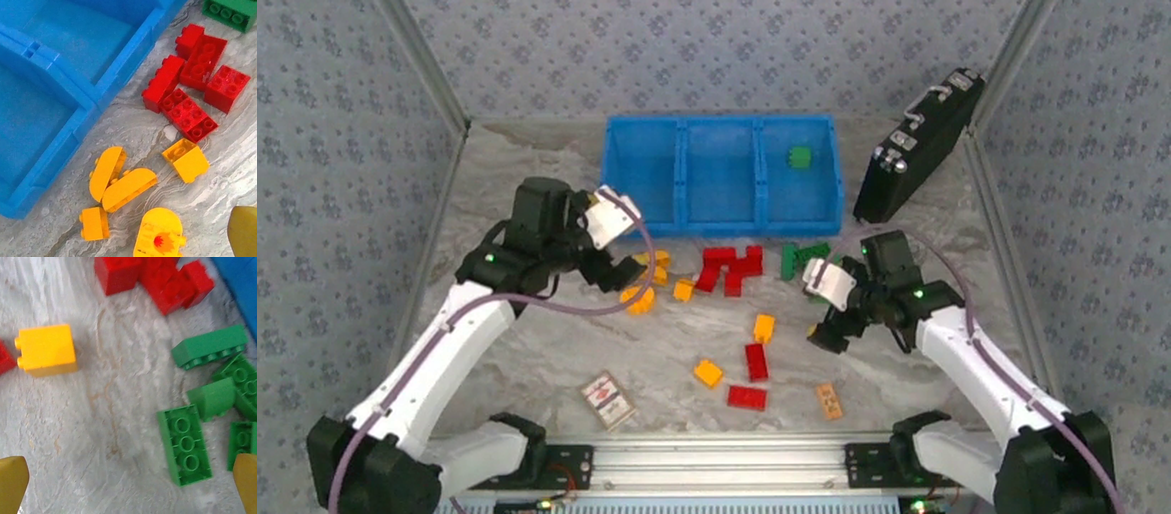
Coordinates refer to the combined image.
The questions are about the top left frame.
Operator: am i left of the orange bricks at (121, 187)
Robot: yep
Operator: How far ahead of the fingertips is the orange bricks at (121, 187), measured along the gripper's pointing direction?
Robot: 151 mm more.
